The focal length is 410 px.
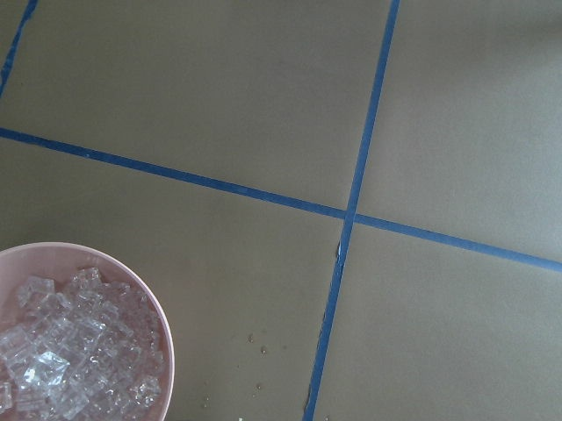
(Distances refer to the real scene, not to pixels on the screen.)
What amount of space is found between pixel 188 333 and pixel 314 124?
0.265 metres

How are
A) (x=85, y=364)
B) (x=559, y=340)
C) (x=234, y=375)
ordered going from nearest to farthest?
(x=85, y=364) < (x=234, y=375) < (x=559, y=340)

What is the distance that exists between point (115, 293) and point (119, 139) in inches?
6.56

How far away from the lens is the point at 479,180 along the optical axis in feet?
1.540

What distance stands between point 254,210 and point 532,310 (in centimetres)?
33.1

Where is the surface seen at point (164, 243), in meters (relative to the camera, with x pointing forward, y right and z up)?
(0.428, -0.123, -0.036)

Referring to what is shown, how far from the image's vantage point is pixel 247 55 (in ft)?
1.536

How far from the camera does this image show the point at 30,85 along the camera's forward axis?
441 millimetres

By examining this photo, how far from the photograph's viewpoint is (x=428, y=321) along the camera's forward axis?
44.0cm

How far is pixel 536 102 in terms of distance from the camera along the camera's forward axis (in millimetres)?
491

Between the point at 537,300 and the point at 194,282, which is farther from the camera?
the point at 537,300

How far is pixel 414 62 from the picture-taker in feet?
1.592

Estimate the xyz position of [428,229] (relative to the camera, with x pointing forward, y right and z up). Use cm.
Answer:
(45.5, 16.5, -2.3)

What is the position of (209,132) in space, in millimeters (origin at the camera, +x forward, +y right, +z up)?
(450, -80, 85)

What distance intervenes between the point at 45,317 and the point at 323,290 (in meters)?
0.270

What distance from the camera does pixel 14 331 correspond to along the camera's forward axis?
14.38 inches

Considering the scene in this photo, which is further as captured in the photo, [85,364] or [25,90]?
[25,90]

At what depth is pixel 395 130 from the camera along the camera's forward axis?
1.542 ft

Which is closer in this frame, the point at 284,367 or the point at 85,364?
the point at 85,364

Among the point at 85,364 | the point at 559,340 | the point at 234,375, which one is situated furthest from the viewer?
the point at 559,340

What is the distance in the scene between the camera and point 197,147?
44.7cm

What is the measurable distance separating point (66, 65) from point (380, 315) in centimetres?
44.1

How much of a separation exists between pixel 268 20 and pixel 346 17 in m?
0.094
